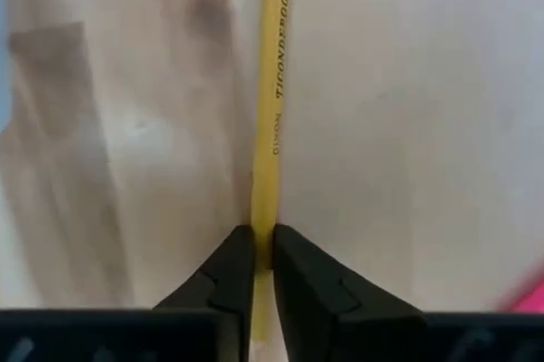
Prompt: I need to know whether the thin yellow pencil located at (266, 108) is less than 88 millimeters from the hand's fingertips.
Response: Yes.

